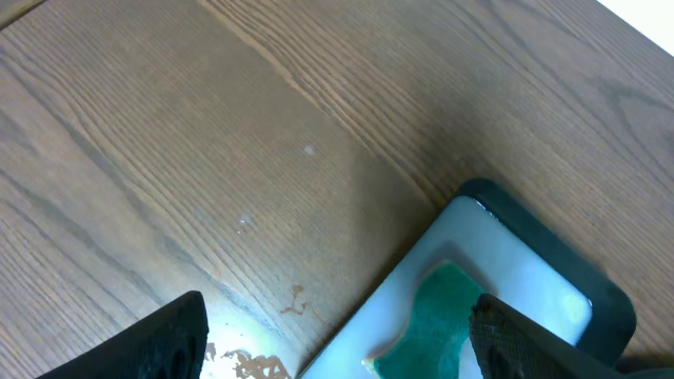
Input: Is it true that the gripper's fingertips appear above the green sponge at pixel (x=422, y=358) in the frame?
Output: Yes.
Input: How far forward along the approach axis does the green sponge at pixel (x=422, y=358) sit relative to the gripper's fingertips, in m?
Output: 0.132 m.
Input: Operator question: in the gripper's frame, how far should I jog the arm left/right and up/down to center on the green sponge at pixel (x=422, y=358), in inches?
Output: Right: 2.9 in; down: 7.5 in.
